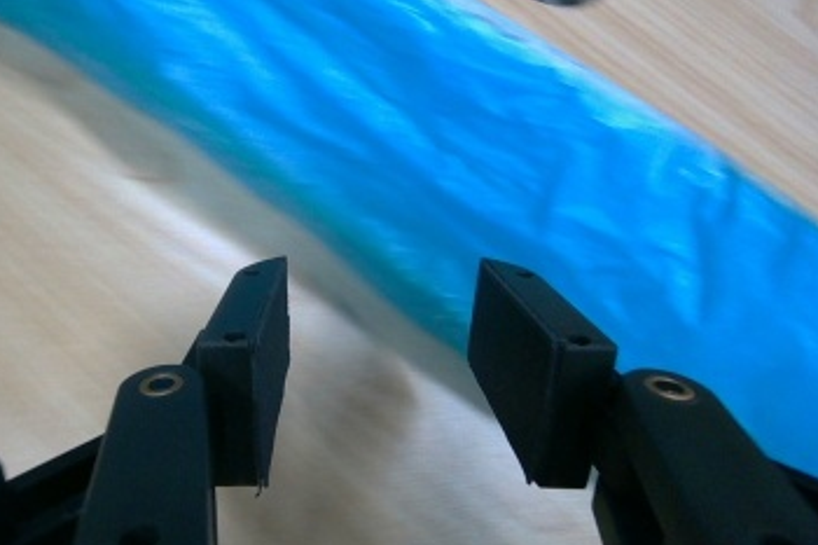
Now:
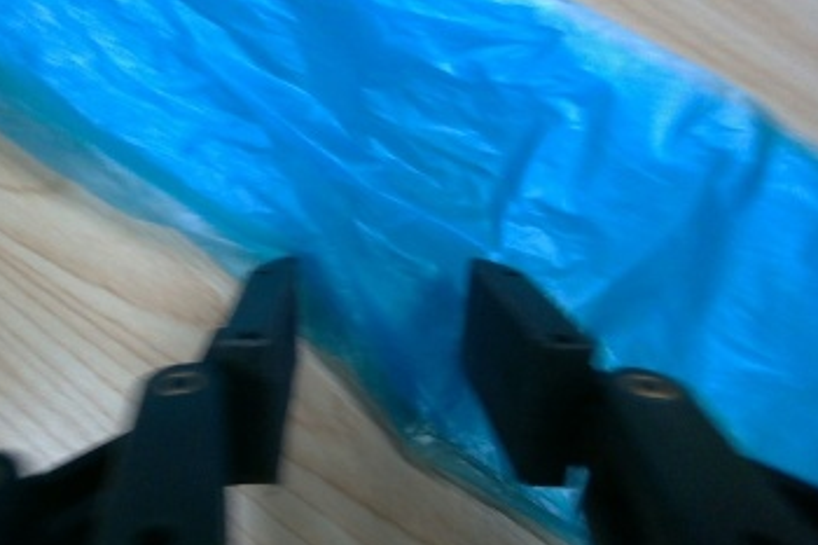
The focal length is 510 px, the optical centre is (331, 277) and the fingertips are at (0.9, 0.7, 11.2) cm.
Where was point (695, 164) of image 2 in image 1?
[681, 201]
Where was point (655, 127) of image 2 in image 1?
[651, 167]
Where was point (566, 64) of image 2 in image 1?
[583, 114]
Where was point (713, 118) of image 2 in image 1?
[693, 162]
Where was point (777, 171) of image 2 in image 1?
[742, 208]
